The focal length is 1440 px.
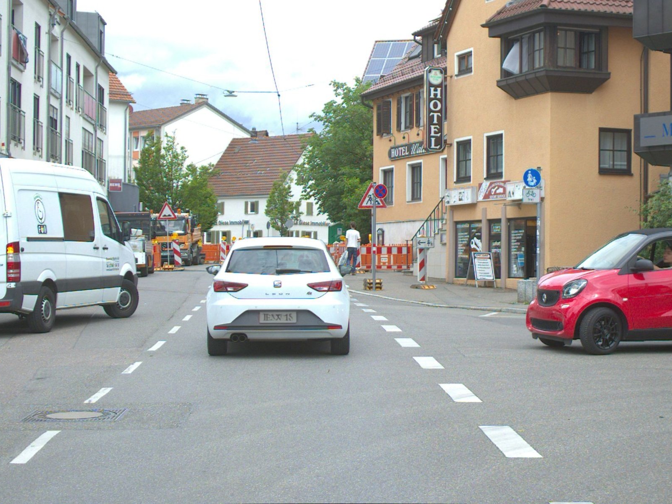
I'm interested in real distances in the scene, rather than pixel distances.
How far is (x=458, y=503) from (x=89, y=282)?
15468 millimetres

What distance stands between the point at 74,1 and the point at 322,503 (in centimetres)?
5837

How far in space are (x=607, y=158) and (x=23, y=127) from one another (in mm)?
21450

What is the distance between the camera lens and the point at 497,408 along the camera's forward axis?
40.6 ft

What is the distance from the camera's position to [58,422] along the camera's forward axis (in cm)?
1147

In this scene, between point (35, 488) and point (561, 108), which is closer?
point (35, 488)

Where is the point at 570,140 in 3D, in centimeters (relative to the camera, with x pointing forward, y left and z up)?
(3941, -643, 304)

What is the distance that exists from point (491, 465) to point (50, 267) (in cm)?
1303

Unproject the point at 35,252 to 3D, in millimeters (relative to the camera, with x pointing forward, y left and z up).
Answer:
(20957, 4373, -3)

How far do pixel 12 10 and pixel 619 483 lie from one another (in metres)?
43.0

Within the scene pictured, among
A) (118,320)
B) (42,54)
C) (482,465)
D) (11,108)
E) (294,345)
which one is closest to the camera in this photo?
(482,465)

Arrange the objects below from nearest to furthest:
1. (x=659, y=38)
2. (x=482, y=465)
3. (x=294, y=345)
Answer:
(x=482, y=465), (x=294, y=345), (x=659, y=38)

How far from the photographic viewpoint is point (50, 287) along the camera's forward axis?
21.4 metres

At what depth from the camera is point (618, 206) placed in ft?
131

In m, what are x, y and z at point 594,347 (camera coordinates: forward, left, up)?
(17.35, -3.12, -1.15)

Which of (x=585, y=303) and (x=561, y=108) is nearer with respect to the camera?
(x=585, y=303)

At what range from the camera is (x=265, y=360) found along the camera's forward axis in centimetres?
1699

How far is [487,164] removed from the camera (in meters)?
43.5

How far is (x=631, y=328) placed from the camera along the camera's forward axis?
17437 mm

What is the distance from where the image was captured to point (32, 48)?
51.7m

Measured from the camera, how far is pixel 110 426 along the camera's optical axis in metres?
11.3

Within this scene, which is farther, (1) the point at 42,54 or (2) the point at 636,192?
(1) the point at 42,54

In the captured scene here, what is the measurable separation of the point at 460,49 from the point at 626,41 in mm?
6742
